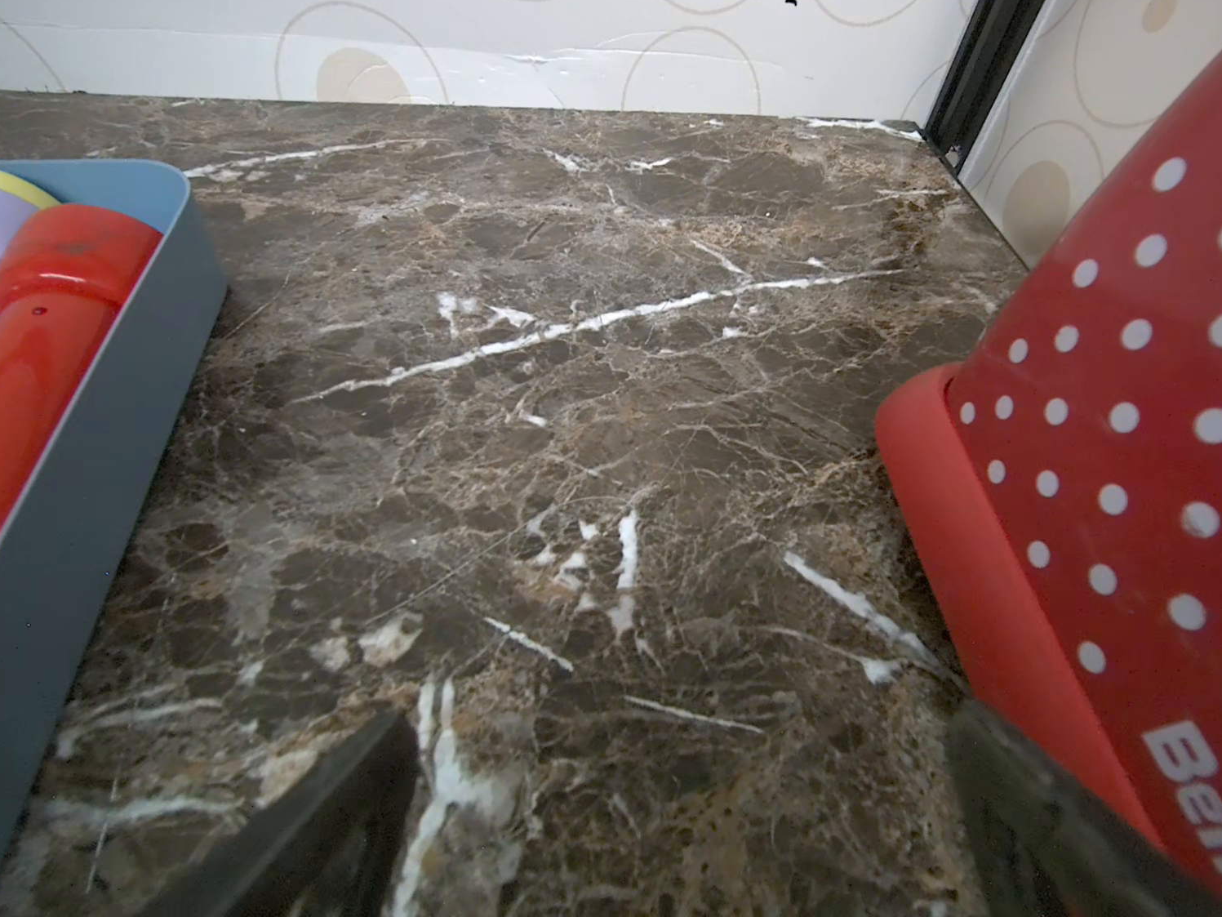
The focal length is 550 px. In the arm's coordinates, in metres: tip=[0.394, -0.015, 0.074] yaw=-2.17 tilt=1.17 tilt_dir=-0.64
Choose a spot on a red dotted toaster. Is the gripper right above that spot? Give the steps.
Red dotted toaster: pixel (1215, 446)
Going straight down, the gripper lands at: (662, 801)
Gap right in the image ≈ 0.098 m
Gap up in the image ≈ 0.043 m
Image right, in the arm's axes = (cos(yaw), sin(yaw)) = (cos(-2.17), sin(-2.17)) = (-0.564, -0.826)
Image up, in the arm's axes = (-sin(yaw), cos(yaw)) = (0.826, -0.564)
Move = gap right · image right + gap up · image up = 0.098 · (-0.564, -0.826) + 0.043 · (0.826, -0.564) = (-0.020, -0.105) m
New position = tip + move = (0.394, -0.015) + (-0.020, -0.105) = (0.374, -0.120) m
Length of the move = √((-0.020)² + (-0.105)²) = 0.107 m
Lined up (within 0.02 m)? 0.107 ≥ 0.02, so no
